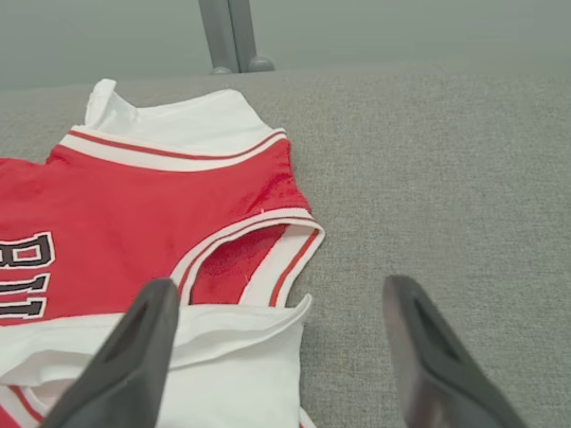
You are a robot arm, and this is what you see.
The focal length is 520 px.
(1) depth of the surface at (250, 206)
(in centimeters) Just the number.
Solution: 28.3
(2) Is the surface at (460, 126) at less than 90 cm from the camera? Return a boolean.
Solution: true
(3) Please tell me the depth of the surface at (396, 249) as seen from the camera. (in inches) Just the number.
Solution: 10.4
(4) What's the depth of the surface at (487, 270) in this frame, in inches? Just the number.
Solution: 9.8
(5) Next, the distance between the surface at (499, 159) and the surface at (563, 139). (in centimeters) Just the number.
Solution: 4.7
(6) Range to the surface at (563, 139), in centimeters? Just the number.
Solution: 32.9
